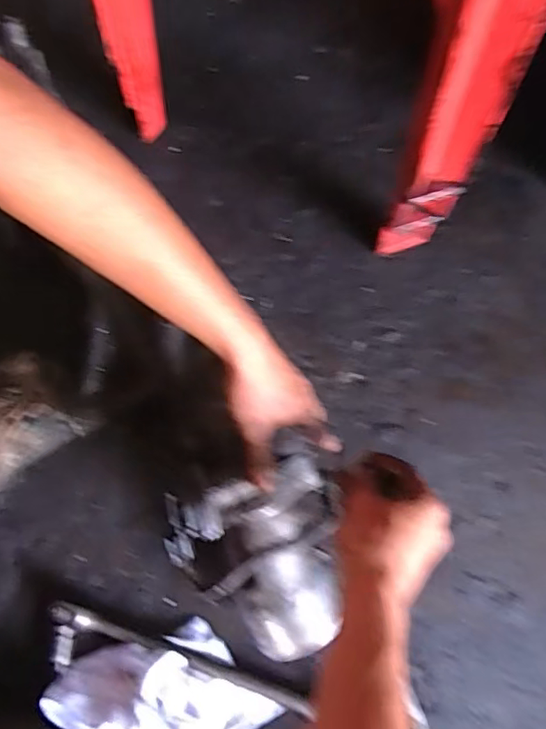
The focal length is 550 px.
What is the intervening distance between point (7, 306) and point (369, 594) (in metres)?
0.553

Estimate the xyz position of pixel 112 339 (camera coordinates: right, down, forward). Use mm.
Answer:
(-153, -24, 527)

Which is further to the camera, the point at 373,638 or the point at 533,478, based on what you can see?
the point at 533,478

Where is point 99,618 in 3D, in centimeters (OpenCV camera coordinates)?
(-17.2, 25.1, 55.7)

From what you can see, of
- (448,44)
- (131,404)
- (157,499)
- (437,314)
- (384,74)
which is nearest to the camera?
(448,44)

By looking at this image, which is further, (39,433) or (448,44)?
(39,433)

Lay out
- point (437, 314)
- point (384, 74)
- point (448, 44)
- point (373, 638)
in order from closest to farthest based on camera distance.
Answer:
point (373, 638), point (448, 44), point (437, 314), point (384, 74)

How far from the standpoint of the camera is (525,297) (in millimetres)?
679

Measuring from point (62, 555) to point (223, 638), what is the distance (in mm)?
189

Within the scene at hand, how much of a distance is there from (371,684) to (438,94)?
400 mm

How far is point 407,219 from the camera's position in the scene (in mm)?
615

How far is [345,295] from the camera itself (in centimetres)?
67.7

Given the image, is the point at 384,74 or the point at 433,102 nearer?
the point at 433,102

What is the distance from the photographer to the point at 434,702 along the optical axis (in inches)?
21.91

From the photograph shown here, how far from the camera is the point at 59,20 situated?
2.951 ft

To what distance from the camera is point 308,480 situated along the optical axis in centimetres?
52.5

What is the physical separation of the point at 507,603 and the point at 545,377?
0.253 m

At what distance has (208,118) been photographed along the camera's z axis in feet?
2.349

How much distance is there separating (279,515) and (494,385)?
0.312 meters

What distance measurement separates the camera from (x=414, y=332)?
26.11 inches

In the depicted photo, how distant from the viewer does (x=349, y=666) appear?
31.2 cm

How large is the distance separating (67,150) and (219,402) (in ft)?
0.886

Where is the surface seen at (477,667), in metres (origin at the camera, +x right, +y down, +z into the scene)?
(0.202, 0.299, 0.563)
